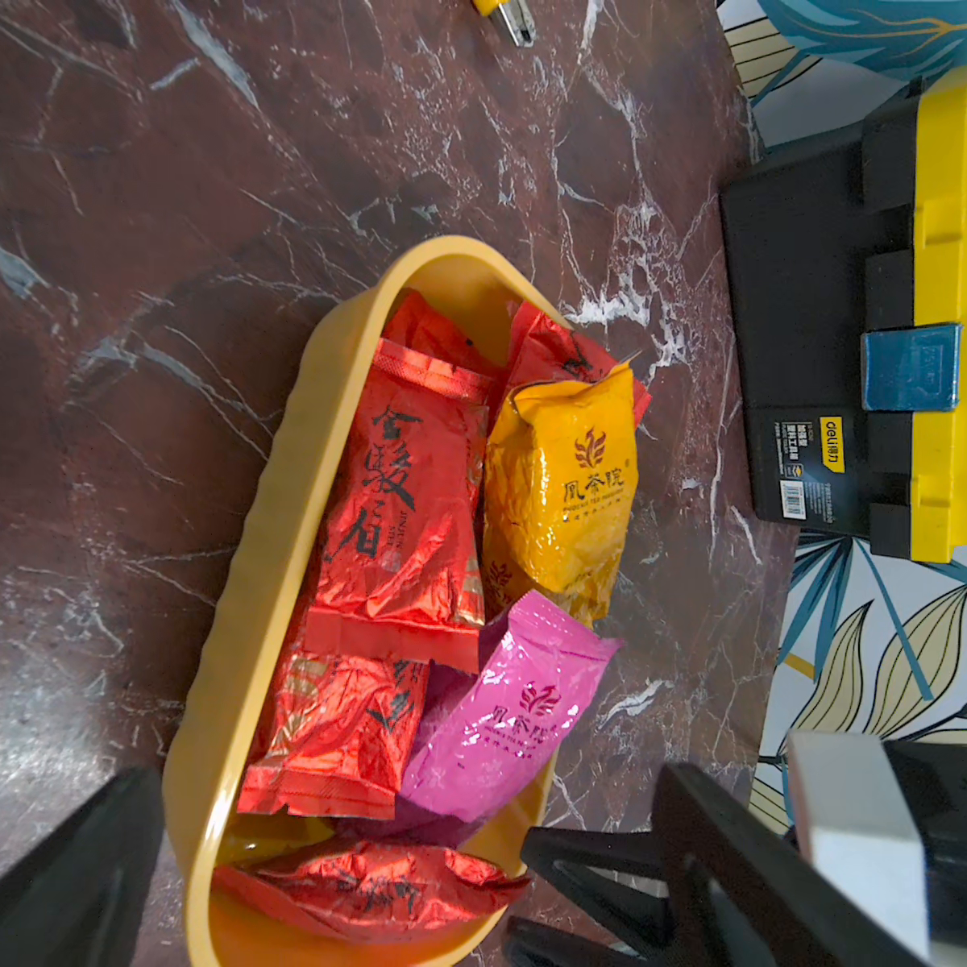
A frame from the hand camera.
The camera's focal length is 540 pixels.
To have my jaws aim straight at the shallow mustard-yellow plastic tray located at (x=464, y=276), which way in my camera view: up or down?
Up.
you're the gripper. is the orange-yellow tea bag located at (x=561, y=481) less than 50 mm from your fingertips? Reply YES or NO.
NO.
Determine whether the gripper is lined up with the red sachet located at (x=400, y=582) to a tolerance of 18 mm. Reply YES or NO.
YES.
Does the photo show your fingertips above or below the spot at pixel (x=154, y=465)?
Below.
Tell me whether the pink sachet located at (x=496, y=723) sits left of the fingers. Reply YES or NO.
NO.
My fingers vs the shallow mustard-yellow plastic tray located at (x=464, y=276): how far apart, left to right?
Right: 23 mm.
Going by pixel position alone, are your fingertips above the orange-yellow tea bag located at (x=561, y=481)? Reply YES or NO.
NO.
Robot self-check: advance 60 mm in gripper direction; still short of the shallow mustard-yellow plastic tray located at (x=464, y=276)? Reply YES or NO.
YES.
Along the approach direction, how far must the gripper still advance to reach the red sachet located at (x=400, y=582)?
Approximately 66 mm.
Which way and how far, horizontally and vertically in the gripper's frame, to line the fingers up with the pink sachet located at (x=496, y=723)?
Right: 32 mm / down: 66 mm.
